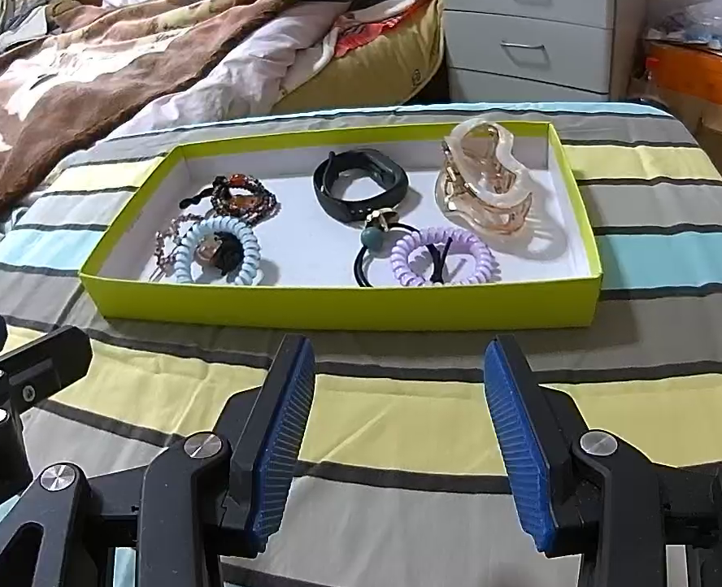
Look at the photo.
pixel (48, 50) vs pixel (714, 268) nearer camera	pixel (714, 268)
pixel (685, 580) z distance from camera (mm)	131
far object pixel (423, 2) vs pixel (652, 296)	pixel (423, 2)
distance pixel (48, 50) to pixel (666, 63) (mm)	1928
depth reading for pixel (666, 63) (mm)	903
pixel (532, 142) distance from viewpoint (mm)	312
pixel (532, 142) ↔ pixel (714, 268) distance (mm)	148
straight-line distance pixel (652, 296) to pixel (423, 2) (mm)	1011
